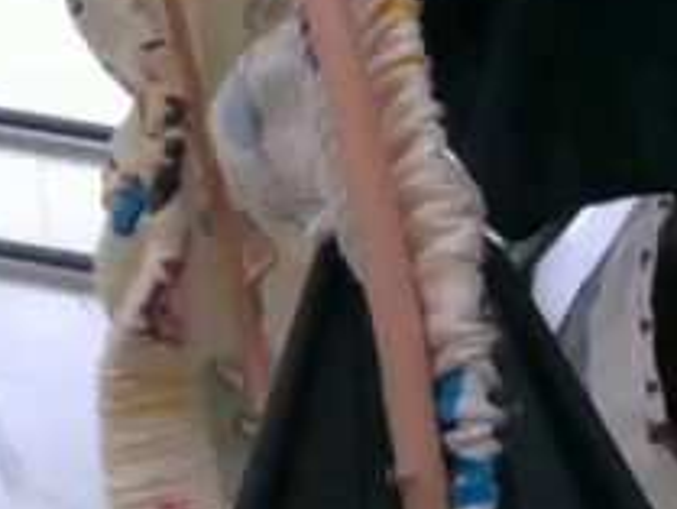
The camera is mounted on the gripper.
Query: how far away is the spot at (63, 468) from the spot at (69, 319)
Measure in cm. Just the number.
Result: 14.9
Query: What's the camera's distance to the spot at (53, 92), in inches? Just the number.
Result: 43.1
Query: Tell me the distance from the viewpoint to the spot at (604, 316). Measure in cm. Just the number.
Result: 71.8
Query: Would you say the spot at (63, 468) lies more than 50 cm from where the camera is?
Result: yes
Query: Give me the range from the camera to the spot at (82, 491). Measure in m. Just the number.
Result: 1.019
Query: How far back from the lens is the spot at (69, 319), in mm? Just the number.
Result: 1052
